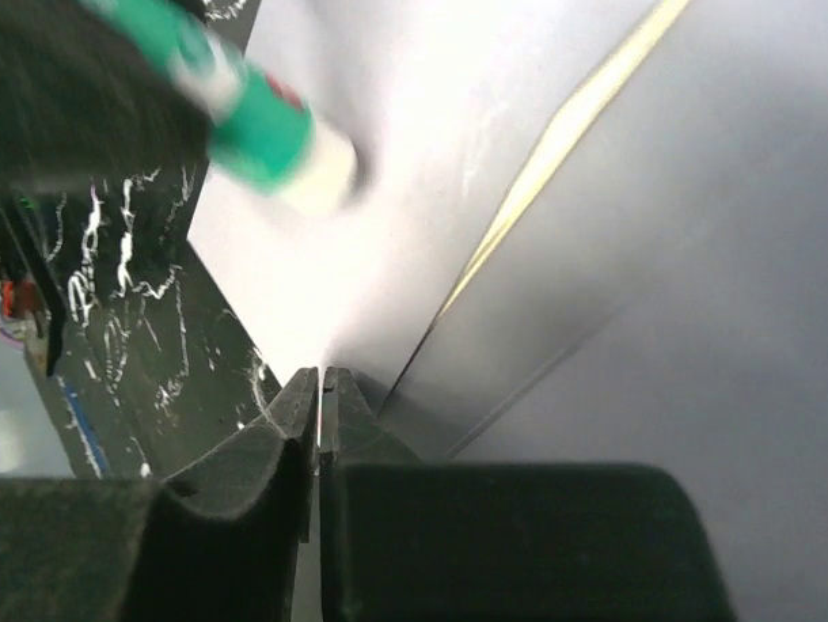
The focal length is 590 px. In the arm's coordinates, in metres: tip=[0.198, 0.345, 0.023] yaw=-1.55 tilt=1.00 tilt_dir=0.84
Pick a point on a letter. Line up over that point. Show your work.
Letter: at (574, 114)
Spot straight below the gripper: (340, 372)
Gap right in the image ≈ 0.060 m
Gap up in the image ≈ 0.061 m
Image right, in the arm's axes = (cos(yaw), sin(yaw)) = (cos(-1.55), sin(-1.55)) = (0.021, -1.000)
Image up, in the arm's axes = (-sin(yaw), cos(yaw)) = (1.000, 0.021)
Move = gap right × image right + gap up × image up = 0.060 × (0.021, -1.000) + 0.061 × (1.000, 0.021) = (0.062, -0.059) m
Target = tip + move = (0.198, 0.345) + (0.062, -0.059) = (0.260, 0.286) m
Length of the move = √(0.062² + (-0.059)²) = 0.086 m
Lined up before the move (within 0.02 m)? 0.086 ≥ 0.02, so no
